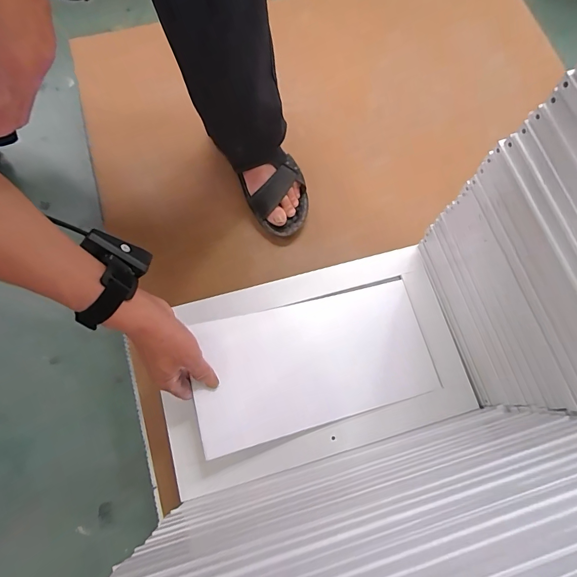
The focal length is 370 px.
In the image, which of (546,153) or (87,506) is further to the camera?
(87,506)

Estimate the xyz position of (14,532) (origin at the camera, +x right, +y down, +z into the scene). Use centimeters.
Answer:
(-48.0, 42.8, 65.3)

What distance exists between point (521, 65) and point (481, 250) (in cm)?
57.3

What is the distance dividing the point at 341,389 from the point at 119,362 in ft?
1.573

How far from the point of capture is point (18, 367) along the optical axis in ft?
2.364

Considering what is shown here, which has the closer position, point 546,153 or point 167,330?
point 546,153

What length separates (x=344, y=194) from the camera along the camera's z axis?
80.2 cm

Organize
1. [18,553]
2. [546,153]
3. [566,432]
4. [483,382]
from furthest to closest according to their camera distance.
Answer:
[18,553], [483,382], [566,432], [546,153]

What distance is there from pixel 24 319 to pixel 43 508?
0.355 meters

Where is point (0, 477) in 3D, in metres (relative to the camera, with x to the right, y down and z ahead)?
(-0.514, 0.337, 0.665)

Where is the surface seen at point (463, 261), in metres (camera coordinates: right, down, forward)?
(0.225, -0.034, 0.480)

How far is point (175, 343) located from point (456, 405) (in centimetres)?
38.9

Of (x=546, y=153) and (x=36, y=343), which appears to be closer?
(x=546, y=153)

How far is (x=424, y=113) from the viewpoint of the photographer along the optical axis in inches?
30.99

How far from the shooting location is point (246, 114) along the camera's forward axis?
521mm

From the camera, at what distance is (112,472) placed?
69.2cm

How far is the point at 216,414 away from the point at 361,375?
0.711 feet

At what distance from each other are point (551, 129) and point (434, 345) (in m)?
0.329

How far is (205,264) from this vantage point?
717 millimetres

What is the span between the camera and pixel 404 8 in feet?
2.721

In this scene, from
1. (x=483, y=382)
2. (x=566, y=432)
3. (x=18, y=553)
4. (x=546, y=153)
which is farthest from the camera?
(x=18, y=553)

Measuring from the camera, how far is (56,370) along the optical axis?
74.7 centimetres

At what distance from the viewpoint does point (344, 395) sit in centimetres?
54.6
